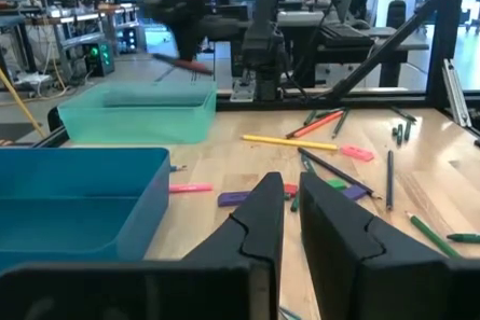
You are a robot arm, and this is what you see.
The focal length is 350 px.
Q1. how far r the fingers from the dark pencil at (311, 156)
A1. 434 millimeters.

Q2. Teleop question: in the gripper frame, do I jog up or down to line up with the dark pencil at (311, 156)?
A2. Down.

